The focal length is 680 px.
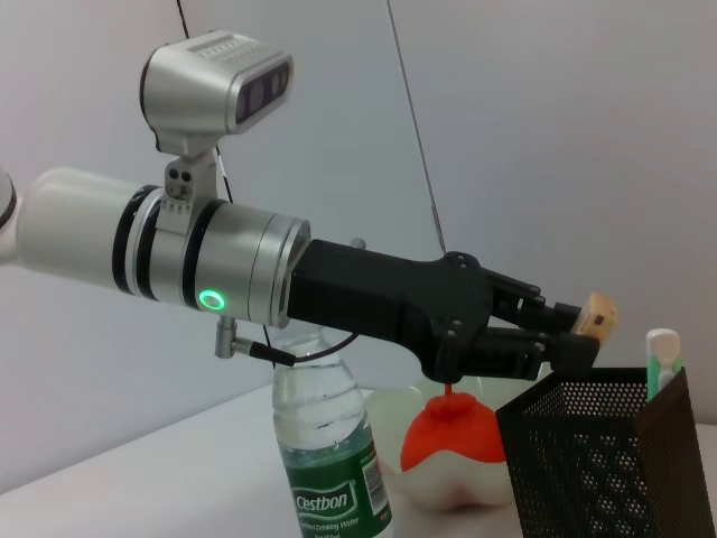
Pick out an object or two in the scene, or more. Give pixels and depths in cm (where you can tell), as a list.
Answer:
- orange [453, 433]: 48.1 cm
- eraser [598, 315]
- holder [594, 461]: 31.6 cm
- glue stick [662, 361]: 34.3 cm

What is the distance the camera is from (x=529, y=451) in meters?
0.338

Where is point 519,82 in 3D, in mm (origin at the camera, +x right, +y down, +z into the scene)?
(128, -158, 571)

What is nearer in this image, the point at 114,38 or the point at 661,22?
the point at 661,22

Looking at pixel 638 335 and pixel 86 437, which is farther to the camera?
pixel 86 437

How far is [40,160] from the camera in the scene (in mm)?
844

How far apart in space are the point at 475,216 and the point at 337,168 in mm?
208

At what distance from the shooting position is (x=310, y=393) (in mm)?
418

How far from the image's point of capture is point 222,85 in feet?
0.962

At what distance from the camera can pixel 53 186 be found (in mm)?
352

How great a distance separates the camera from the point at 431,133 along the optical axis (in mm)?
660

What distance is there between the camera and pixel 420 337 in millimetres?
340

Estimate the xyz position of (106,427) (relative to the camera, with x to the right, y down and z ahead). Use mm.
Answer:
(-331, 201, 877)

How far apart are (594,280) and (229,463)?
408mm

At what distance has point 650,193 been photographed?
0.511 m

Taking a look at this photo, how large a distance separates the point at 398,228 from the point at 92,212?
0.423m

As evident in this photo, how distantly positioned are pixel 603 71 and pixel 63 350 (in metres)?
0.694

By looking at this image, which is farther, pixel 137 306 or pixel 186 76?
pixel 137 306
